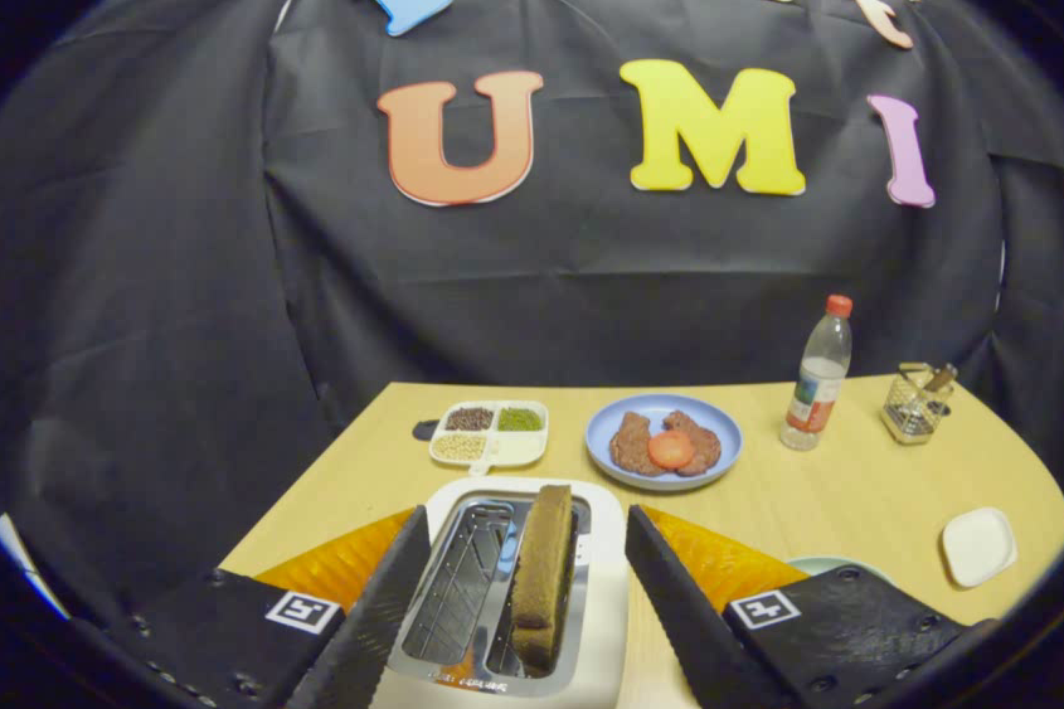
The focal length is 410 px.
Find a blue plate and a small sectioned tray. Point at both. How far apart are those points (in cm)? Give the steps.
Blue plate: at (655, 403), depth ≈ 58.4 cm
Small sectioned tray: at (471, 441), depth ≈ 53.3 cm
Difference across the image ≈ 27.2 cm
Depth difference = 58.4 - 53.3 = 5.1 cm
Distance = √(difference across the image² + depth difference²) = √(27.2² + 5.1²) = 27.7 cm
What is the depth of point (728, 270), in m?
0.693
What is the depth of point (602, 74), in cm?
60.6
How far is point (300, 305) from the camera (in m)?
0.774
